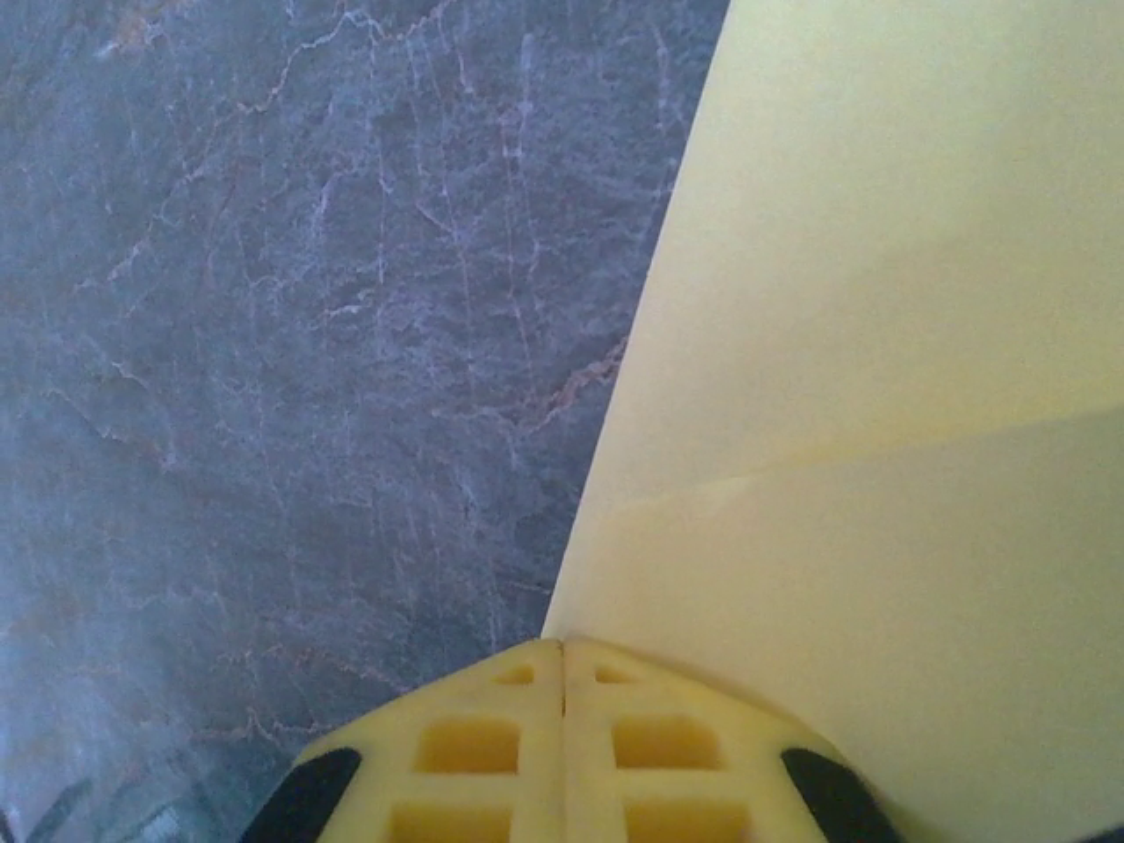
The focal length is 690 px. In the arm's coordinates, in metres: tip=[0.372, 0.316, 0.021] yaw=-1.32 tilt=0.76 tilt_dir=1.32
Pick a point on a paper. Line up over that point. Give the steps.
Paper: pixel (879, 352)
Where the gripper would land: (575, 671)
Offset right in the image ≈ 0.037 m
Offset up in the image ≈ 0.044 m
Image right, in the arm's axes = (cos(yaw), sin(yaw)) = (cos(-1.32), sin(-1.32)) = (0.248, -0.969)
Image up, in the arm's axes = (-sin(yaw), cos(yaw)) = (0.969, 0.248)
Move = offset right × image right + offset up × image up = 0.037 × (0.248, -0.969) + 0.044 × (0.969, 0.248) = (0.052, -0.025) m
Goal = tip + move = (0.372, 0.316) + (0.052, -0.025) = (0.424, 0.291) m
Distance to move = √(0.052² + (-0.025)²) = 0.058 m
Lined up already (within 0.02 m)? 0.058 ≥ 0.02, so no
